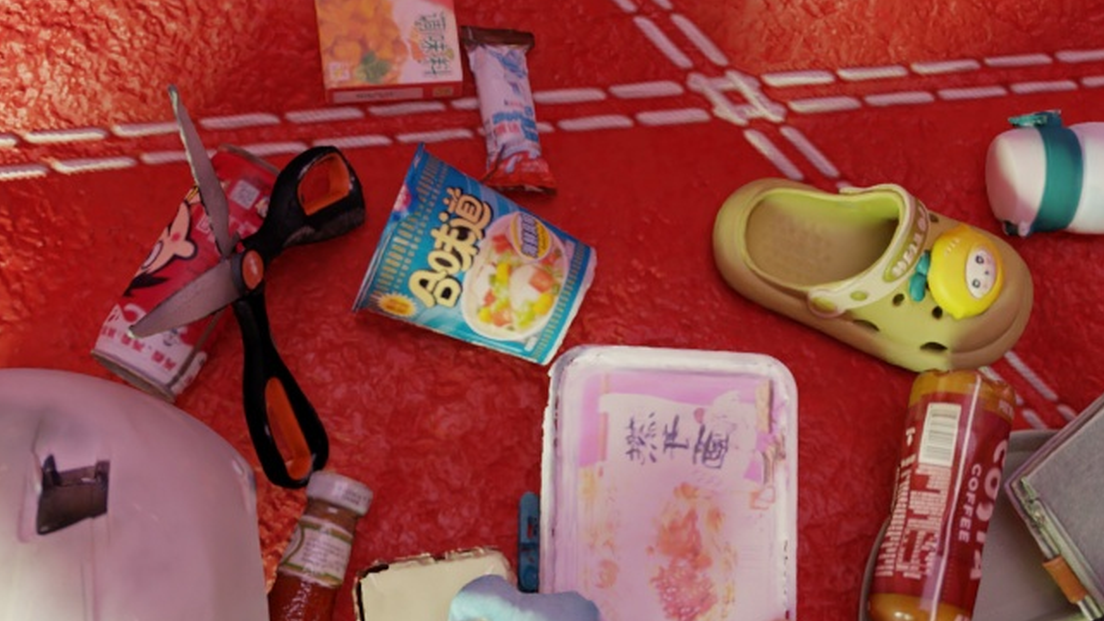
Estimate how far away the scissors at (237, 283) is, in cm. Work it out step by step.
Edge pixels: (320, 145), (272, 482)
Actual size across the view ≈ 17.2 cm
Size in pixels = √((320 − 272)² + (482 − 145)²) = 340 px
Focal length ≈ 1580 px
Distance = focal length × actual size ÷ size in pixels = 1580 × 17.2 ÷ 340 = 79.9 cm
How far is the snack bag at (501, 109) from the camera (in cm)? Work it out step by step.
Edge pixels: (495, 28), (519, 193)
Actual size across the view ≈ 9.5 cm
Size in pixels = √((519 − 495)² + (193 − 28)²) = 167 px
Distance = focal length × actual size ÷ size in pixels = 1580 × 9.5 ÷ 167 = 89.9 cm
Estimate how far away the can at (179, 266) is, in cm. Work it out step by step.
Edge pixels: (249, 152), (131, 385)
Actual size across the view ≈ 13.9 cm
Size in pixels = √((249 − 131)² + (385 − 152)²) = 261 px
Distance = focal length × actual size ÷ size in pixels = 1580 × 13.9 ÷ 261 = 84.1 cm
